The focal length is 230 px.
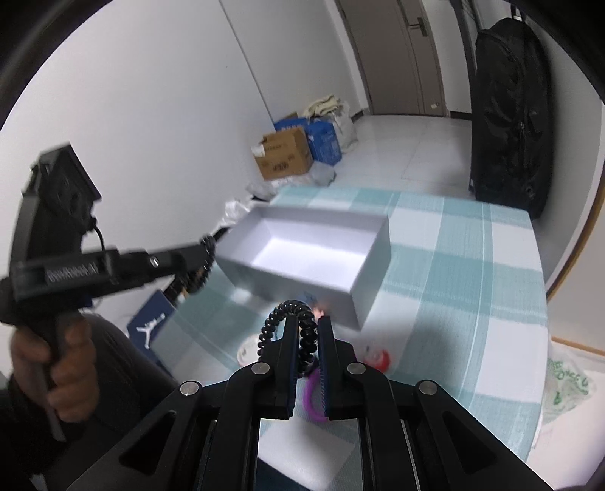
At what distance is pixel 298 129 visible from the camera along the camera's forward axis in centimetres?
107.8

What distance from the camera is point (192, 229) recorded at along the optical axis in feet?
3.417

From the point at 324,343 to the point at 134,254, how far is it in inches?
4.52

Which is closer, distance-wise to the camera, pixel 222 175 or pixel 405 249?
pixel 405 249

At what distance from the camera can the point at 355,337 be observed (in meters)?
0.204

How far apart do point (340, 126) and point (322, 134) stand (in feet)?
0.759

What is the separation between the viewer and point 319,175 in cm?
117.9

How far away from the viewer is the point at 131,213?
764mm

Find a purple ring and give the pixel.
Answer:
(312,397)

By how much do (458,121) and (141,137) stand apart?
242.9 cm

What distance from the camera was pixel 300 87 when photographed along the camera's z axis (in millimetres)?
1343

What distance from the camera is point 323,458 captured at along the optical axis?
133mm

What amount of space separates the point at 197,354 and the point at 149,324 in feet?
2.416

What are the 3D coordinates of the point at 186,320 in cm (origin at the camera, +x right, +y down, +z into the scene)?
(-16.7, 7.9, 28.0)

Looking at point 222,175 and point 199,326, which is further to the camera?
point 222,175

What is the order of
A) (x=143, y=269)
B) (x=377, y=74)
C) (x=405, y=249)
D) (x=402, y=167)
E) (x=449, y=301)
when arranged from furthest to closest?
1. (x=377, y=74)
2. (x=402, y=167)
3. (x=405, y=249)
4. (x=449, y=301)
5. (x=143, y=269)

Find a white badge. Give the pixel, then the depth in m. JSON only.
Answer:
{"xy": [248, 351], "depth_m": 0.223}

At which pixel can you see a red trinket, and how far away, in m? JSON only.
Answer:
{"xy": [376, 359], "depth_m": 0.171}

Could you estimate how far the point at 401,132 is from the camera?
1.581m

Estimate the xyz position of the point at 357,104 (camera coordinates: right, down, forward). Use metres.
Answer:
(0.510, -1.678, 2.027)
